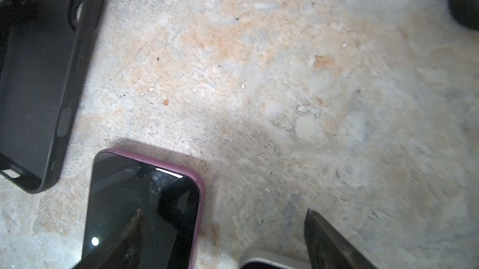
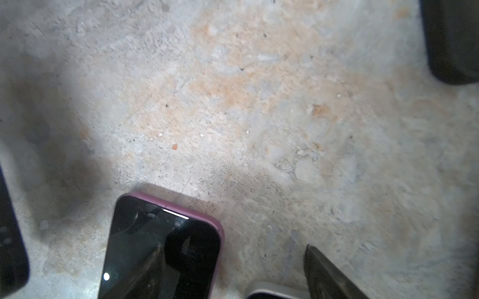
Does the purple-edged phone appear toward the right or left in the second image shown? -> left
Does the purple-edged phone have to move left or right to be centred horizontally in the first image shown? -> right
